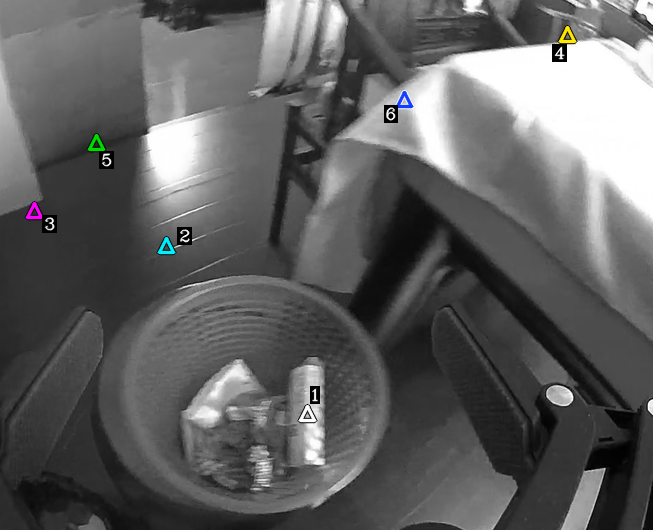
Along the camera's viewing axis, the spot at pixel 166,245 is 1071 mm out.
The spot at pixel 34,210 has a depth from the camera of 1018 mm.
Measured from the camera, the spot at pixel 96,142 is 1375 mm away.
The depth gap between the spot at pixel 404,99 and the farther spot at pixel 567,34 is 1129 mm.
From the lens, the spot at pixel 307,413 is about 370 mm away.
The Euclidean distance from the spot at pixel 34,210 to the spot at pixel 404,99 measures 1205 mm.
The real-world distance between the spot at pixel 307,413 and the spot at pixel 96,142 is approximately 1475 mm.
